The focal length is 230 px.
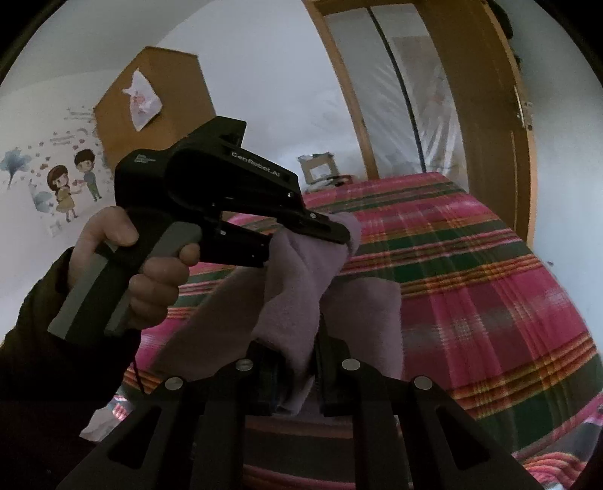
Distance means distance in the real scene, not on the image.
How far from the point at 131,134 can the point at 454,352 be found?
72.02 inches

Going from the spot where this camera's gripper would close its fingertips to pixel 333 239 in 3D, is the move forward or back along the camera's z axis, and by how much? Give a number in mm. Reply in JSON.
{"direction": "forward", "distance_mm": 63}

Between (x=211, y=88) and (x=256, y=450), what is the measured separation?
6.703 ft

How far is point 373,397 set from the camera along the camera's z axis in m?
0.061

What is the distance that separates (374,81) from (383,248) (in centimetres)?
171.5

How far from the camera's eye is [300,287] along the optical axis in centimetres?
11.9

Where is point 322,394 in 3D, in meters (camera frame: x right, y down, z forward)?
(0.008, 0.047, 0.070)

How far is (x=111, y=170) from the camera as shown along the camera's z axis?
1.304m

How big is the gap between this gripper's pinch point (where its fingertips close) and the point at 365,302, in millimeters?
91

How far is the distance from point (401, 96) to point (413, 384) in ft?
6.390

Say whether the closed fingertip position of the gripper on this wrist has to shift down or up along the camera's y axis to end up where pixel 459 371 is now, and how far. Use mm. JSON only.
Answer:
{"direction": "down", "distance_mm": 52}

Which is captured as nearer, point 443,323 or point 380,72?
point 443,323

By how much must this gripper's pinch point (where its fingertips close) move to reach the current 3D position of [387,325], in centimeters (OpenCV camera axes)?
(6.9, 1.7, 4.5)

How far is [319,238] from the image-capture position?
190 mm

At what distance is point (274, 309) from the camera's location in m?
0.102

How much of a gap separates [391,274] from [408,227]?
0.131m

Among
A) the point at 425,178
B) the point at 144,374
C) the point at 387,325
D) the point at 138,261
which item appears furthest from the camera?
the point at 425,178

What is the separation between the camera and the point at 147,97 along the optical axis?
2.901 feet

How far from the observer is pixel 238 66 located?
48.93 inches

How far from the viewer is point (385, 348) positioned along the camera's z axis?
6.03 inches

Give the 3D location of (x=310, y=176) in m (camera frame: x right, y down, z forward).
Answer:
(0.065, -0.539, 1.472)

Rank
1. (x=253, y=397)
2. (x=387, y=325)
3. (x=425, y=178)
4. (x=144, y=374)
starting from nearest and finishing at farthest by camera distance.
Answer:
(x=253, y=397)
(x=387, y=325)
(x=144, y=374)
(x=425, y=178)

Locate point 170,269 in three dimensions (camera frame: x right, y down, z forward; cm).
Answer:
(-7.4, 0.6, 11.8)

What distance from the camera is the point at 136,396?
20.4cm

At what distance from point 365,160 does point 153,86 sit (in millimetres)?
1478

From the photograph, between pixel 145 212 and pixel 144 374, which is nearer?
pixel 145 212

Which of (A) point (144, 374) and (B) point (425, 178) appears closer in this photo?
(A) point (144, 374)
